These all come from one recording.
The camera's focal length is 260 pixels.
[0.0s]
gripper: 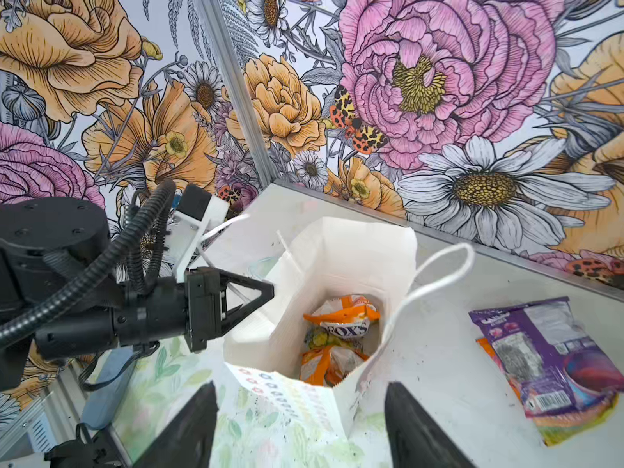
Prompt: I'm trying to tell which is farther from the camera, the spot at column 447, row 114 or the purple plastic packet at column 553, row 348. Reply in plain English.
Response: The spot at column 447, row 114 lies farther out.

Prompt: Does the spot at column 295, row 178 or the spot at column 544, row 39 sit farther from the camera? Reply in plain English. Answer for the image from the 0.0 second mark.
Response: The spot at column 295, row 178 sits farther back.

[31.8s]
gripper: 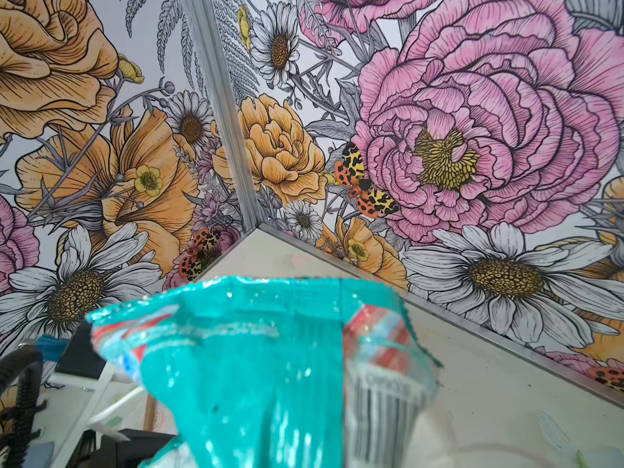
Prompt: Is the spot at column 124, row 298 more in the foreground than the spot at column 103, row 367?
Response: no

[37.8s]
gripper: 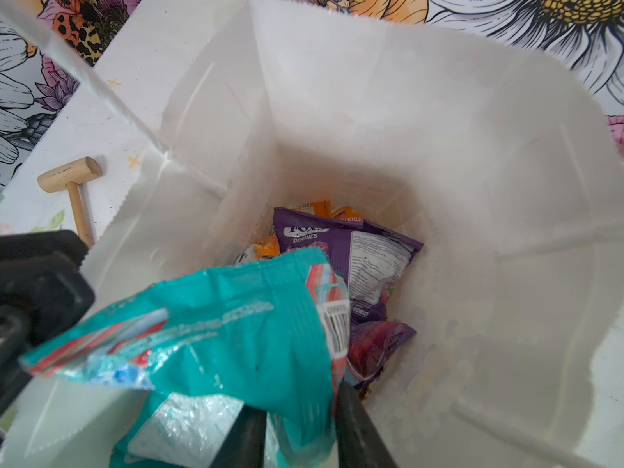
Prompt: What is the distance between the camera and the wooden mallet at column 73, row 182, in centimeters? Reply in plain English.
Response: 36.2 centimeters.

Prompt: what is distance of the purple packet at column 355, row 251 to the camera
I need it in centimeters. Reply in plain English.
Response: 21.2 centimeters or so.

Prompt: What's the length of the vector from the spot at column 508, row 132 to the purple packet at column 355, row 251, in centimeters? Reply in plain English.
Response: Somewhere around 11.8 centimeters.

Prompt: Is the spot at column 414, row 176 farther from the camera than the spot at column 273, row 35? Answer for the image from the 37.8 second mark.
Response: yes

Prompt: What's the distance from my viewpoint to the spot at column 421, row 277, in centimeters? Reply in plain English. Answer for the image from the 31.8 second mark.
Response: About 58.3 centimeters from the camera.

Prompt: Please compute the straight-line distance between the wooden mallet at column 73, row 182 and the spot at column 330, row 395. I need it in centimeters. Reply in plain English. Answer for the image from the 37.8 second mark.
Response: The distance is about 46.0 centimeters.

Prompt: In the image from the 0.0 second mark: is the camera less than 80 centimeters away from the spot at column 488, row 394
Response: yes

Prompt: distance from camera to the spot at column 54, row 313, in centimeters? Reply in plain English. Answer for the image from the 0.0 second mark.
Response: About 13.4 centimeters from the camera.

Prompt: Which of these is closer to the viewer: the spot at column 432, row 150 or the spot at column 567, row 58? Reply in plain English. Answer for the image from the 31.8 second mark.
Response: I'd say the spot at column 567, row 58.

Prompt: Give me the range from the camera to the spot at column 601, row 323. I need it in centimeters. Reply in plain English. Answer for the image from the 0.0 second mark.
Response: 46.5 centimeters.

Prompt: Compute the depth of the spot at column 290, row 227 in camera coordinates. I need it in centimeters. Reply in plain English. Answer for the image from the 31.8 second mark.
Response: 78.0 centimeters.

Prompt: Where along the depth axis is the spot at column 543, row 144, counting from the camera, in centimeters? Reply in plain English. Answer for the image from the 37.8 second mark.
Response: 11.1 centimeters.

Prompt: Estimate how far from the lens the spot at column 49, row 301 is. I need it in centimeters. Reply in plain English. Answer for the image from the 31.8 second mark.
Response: Around 45.6 centimeters.

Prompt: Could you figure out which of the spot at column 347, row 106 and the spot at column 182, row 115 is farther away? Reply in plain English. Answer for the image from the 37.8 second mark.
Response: It's the spot at column 347, row 106.

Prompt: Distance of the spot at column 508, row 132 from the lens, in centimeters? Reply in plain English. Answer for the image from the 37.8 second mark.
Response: Estimated at 12.0 centimeters.

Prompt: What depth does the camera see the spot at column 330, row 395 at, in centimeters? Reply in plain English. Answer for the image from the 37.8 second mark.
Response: About 8.1 centimeters.

